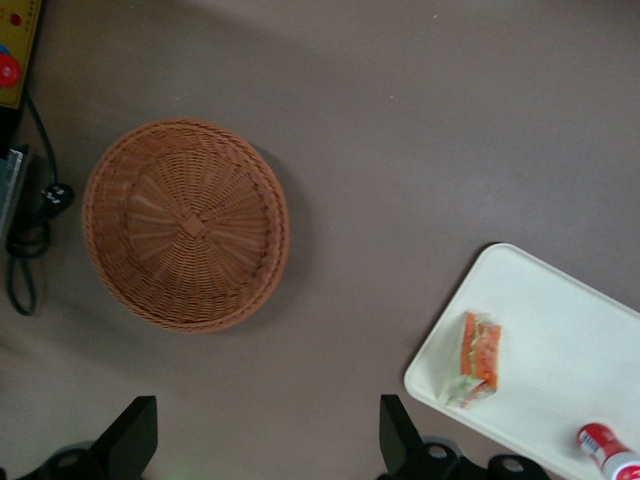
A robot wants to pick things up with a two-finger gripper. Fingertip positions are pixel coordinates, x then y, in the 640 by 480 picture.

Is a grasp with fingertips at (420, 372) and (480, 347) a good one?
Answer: No

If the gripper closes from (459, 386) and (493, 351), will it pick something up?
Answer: No

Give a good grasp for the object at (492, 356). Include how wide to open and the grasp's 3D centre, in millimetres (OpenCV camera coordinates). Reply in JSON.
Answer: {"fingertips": [[447, 377], [509, 354]], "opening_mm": 88, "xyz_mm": [214, 166, 531]}

